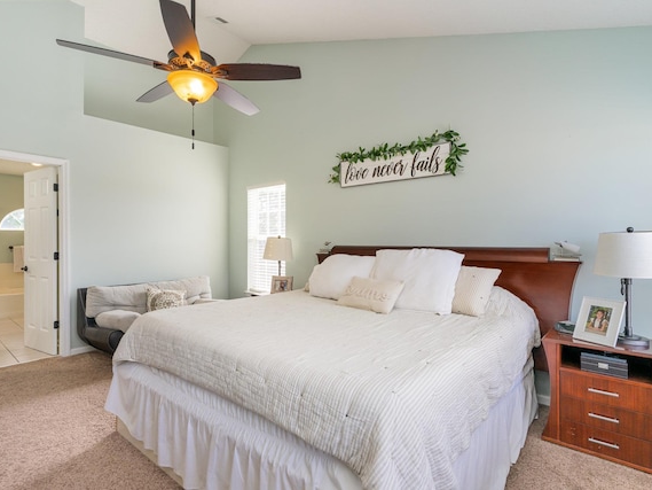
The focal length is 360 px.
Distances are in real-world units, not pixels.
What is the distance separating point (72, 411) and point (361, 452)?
2.57 metres

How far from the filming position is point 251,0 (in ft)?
11.2

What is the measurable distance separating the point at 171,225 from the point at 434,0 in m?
3.82

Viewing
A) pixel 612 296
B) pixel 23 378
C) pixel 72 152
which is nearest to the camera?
pixel 612 296

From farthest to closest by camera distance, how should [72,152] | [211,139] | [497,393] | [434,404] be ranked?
[211,139] > [72,152] > [497,393] > [434,404]

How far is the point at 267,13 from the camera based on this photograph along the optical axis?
3633 mm

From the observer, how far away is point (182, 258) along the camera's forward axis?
4867 millimetres

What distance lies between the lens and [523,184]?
2886 millimetres

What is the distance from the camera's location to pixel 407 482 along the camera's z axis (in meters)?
1.12

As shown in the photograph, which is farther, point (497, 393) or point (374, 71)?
point (374, 71)

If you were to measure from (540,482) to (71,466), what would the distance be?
2.56m

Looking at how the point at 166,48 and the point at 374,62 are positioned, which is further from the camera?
the point at 166,48

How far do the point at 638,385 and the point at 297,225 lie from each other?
3336mm

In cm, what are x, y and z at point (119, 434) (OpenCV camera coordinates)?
(-135, 123, 237)

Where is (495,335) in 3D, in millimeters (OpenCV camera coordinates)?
(926, 495, 1999)

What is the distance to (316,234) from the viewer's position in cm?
425

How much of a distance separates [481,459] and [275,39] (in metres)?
4.53

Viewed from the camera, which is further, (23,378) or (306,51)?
(306,51)

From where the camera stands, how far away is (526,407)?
2.39 metres

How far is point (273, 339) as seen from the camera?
1.81 m

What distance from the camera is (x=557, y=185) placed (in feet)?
9.00

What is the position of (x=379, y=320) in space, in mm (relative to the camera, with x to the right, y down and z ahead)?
(337, 475, 2288)

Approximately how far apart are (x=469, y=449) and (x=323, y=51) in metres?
4.06
